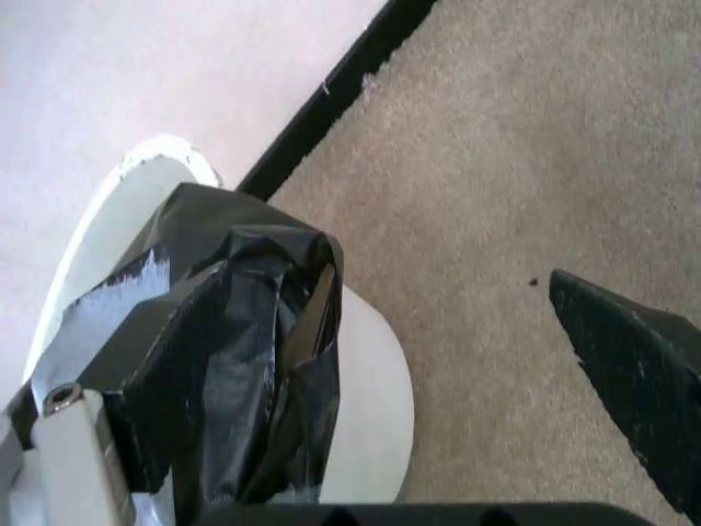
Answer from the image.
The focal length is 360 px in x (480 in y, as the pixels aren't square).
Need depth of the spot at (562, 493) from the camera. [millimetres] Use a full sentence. The distance from the camera to the spot at (562, 493) is 287 millimetres.
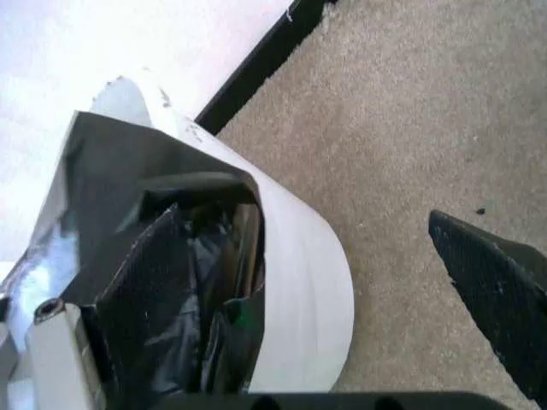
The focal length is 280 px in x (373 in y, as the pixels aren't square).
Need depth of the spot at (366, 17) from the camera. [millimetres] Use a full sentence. The distance from the camera to the spot at (366, 17) is 391 millimetres.
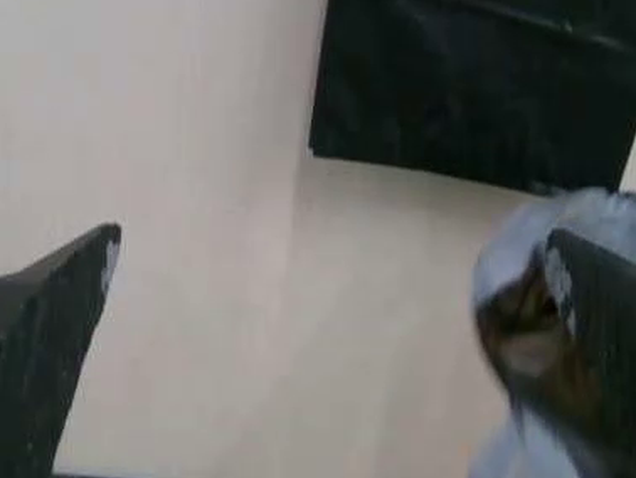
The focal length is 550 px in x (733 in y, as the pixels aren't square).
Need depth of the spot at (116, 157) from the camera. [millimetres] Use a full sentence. The distance from the camera to the spot at (116, 157) is 511 millimetres.
